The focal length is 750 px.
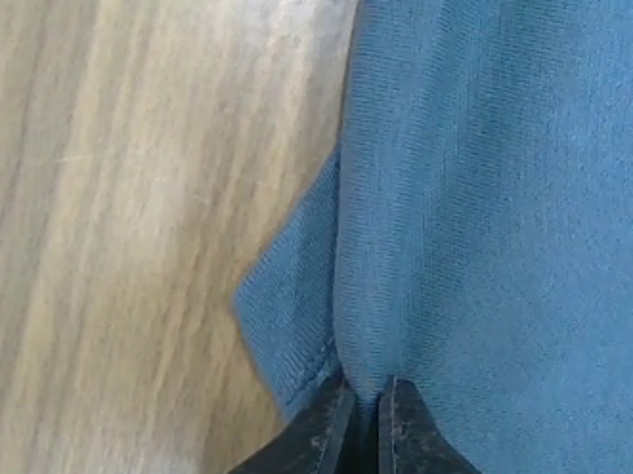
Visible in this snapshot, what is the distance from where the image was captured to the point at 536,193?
14.4cm

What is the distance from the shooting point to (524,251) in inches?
5.71

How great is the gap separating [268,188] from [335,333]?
0.032 metres

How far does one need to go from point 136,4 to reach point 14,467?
0.093 metres

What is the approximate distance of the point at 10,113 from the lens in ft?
0.484

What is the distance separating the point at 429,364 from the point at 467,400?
1.1cm

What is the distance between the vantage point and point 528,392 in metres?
0.146

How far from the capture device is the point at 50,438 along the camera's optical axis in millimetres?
153

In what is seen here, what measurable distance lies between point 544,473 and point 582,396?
18 millimetres

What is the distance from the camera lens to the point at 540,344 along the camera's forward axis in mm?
146

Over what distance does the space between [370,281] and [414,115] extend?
0.107 feet

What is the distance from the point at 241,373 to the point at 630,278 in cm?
8.1

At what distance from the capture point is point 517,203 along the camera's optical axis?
0.475 feet

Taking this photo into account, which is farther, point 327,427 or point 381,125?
point 381,125

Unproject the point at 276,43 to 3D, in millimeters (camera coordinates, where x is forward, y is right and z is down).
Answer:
(149, -7, -37)

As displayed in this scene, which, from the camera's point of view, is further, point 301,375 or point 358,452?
point 301,375

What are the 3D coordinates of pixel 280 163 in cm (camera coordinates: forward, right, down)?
(15.1, -0.7, -1.4)

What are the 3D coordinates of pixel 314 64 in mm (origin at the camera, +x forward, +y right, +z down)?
(150, 0, -33)

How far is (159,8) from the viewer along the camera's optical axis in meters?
0.148

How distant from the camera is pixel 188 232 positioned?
0.495ft
